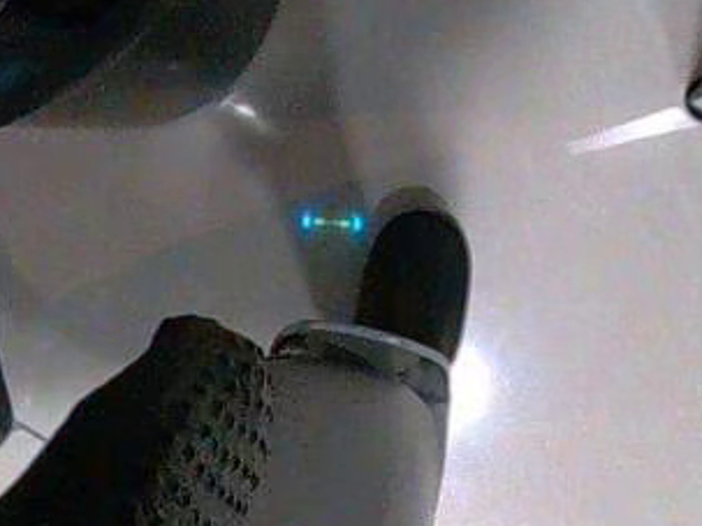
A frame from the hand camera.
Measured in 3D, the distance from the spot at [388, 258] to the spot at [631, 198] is 16.0 centimetres.
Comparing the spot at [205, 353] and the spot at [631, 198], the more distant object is the spot at [631, 198].
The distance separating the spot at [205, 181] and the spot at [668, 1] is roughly 31.2 centimetres.
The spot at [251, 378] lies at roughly 10.2 centimetres from the camera.
